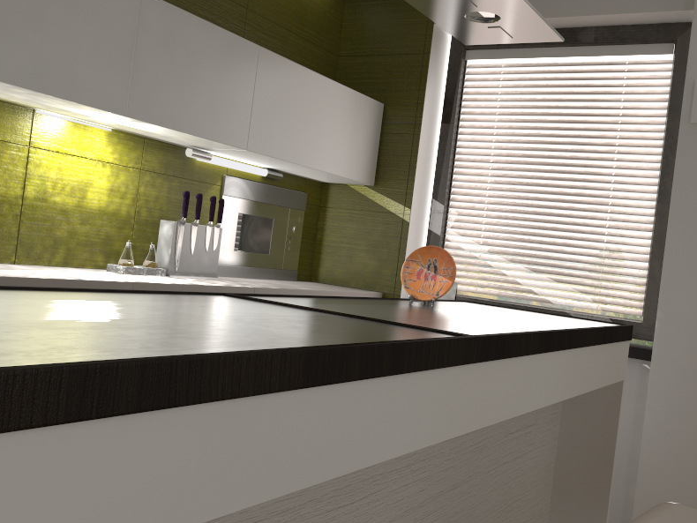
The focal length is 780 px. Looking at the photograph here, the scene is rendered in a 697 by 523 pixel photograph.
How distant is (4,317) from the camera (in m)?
1.01

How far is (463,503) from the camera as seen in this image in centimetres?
215

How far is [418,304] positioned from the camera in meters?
2.50

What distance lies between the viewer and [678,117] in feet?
11.4

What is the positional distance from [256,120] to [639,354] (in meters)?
1.89

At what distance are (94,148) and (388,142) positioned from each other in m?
1.63

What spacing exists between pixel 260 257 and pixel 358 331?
98.5 inches

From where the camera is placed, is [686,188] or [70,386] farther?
[686,188]

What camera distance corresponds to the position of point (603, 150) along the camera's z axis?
370 centimetres

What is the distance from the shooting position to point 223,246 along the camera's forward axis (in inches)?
142

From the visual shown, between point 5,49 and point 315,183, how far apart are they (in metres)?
2.15

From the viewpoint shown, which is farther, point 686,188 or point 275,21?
point 275,21

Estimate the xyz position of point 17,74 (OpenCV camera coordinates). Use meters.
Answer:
(-0.97, -0.55, 2.27)

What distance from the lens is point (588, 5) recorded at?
357 centimetres

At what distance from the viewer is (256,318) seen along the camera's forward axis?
1399mm

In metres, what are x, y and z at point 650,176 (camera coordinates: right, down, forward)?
(1.38, -0.39, 3.57)

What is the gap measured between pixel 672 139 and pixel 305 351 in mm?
2964

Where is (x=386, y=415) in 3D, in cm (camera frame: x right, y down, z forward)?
(6, 25, 126)

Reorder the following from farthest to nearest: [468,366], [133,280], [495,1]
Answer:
[133,280] → [495,1] → [468,366]

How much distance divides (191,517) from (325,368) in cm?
28

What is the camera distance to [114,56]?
2560 millimetres

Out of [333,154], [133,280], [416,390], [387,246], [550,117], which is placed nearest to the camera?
[416,390]

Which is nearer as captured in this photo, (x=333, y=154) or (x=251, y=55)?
(x=251, y=55)
